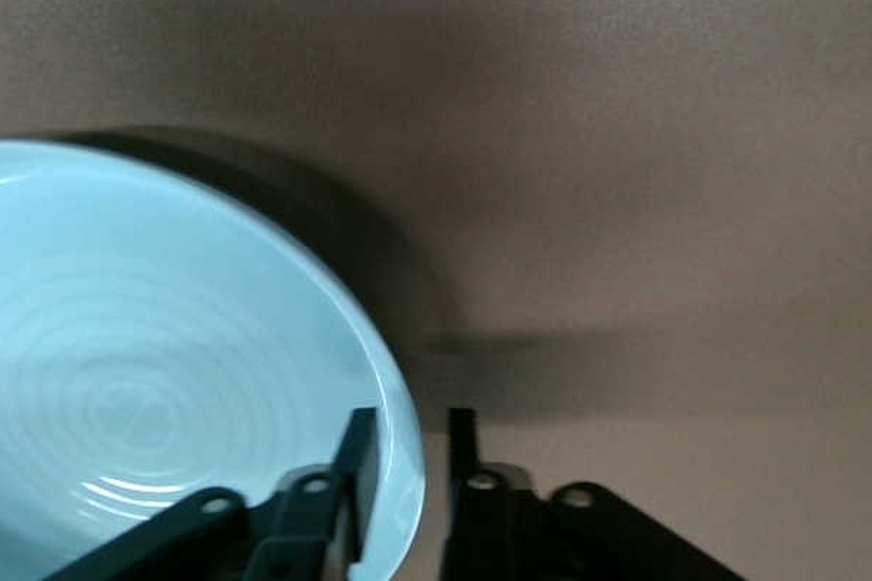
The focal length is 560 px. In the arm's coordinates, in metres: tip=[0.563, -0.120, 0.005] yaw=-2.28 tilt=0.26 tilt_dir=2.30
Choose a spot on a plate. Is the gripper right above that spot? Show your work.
Plate: at (175, 351)
Where the gripper would land: (412, 440)
Error right in the picture ≈ -0.067 m
Error up in the picture ≈ 0.028 m
Picture right, in the arm's axes = (cos(yaw), sin(yaw)) = (cos(-2.28), sin(-2.28)) = (-0.651, -0.759)
Picture up, in the arm's axes = (-sin(yaw), cos(yaw)) = (0.759, -0.651)
Move = error right × picture right + error up × picture up = -0.067 × (-0.651, -0.759) + 0.028 × (0.759, -0.651) = (0.065, 0.033) m
Goal = tip + move = (0.563, -0.120) + (0.065, 0.033) = (0.628, -0.087) m
Distance to move = √(0.065² + 0.033²) = 0.073 m
Lined up (within 0.02 m)? 0.073 ≥ 0.02, so no
